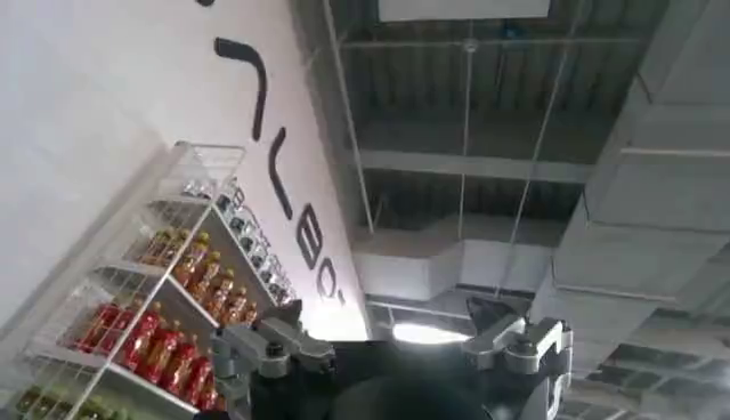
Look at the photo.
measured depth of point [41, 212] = 31 cm.
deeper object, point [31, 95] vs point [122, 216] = Point [122, 216].
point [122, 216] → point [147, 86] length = 14 cm.
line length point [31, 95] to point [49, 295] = 17 cm.
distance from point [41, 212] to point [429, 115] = 90 cm.
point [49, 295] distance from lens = 31 cm.
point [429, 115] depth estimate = 103 cm.
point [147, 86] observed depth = 40 cm.
